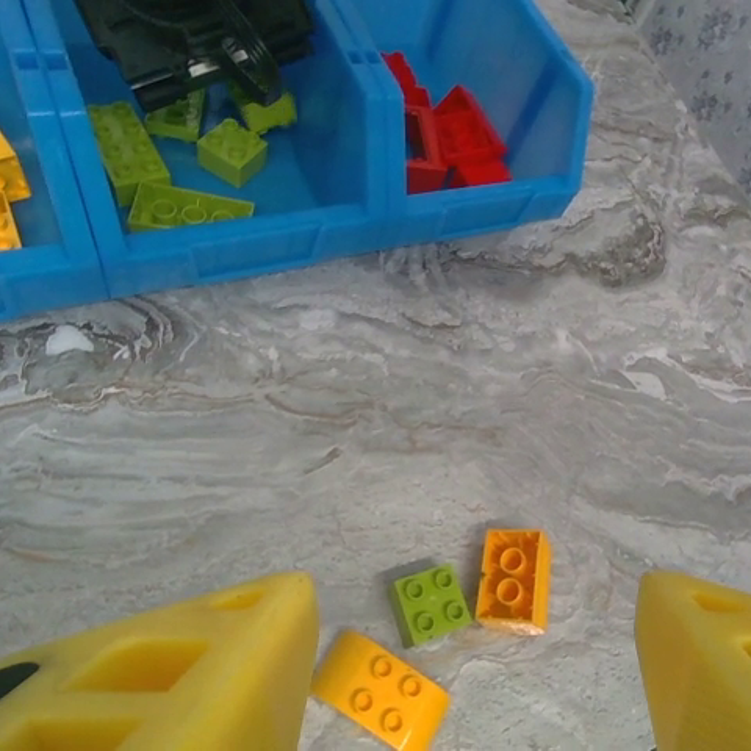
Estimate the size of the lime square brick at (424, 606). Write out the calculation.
Actual size ~ 3.4 cm
Edge pixels: (396, 616), (461, 594)
Apparent size = sqrt((461 - 396)**2 + (616 - 594)**2) = 69 px
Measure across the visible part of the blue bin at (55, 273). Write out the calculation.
Actual size ~ 12.0 cm
Edge pixels: (33, 44), (33, 312)
Apparent size = 312 - 44 = 268 px
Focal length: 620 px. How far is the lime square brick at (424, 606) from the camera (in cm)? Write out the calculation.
Depth = focal length * actual size / apparent size = 620 * 3.4 / 69 = 30.6 cm
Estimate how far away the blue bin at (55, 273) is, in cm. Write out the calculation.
Depth = focal length * actual size / apparent size = 620 * 12.0 / 268 = 27.8 cm
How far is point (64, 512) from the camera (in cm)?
28.5
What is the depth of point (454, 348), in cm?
40.2
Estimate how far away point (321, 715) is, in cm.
28.0
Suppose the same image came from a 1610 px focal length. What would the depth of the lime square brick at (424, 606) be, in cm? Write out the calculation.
Depth = focal length * actual size / apparent size = 1610 * 3.4 / 69 = 79.3 cm
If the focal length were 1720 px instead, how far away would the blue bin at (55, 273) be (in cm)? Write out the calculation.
Depth = focal length * actual size / apparent size = 1720 * 12.0 / 268 = 77.0 cm
